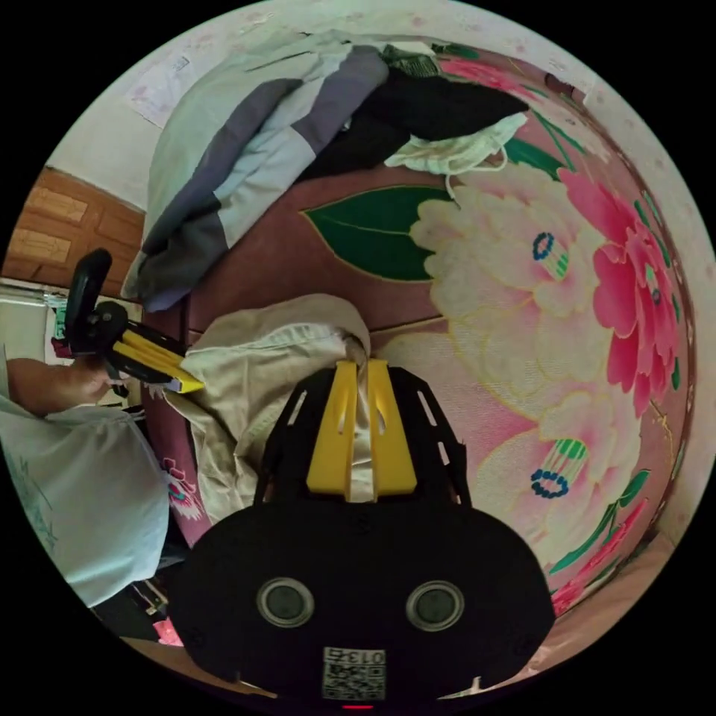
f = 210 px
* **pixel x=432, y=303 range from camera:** 20.9 cm
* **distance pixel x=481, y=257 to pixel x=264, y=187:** 29.8 cm
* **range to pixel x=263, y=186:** 20.9 cm
